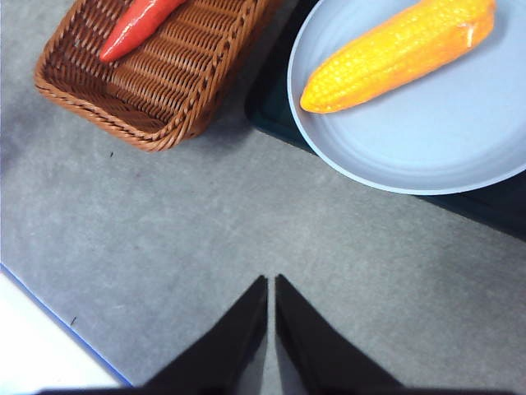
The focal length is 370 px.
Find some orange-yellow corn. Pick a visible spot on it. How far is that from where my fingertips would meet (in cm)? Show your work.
Where the fingertips would meet: at (272, 285), depth ≈ 12.3 cm
Orange-yellow corn: at (400, 53), depth ≈ 24.2 cm
Ahead = object depth - fingertip depth = 24.2 - 12.3 = 11.9 cm
Right of the fingertips ≈ 8.4 cm
Down from the fingertips ≈ -12.2 cm
Distance = √(ahead² + right² + down²) = √(11.9² + 8.4² + (-12.2)²) = 19.0 cm
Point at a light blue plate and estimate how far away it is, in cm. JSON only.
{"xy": [427, 140], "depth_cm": 26.0}
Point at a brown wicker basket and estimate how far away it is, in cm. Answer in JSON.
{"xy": [165, 82], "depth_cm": 34.6}
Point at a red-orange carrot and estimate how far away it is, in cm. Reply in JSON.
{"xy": [136, 25], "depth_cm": 34.7}
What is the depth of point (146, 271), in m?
0.315
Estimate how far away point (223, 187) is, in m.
0.312
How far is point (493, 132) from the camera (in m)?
0.246
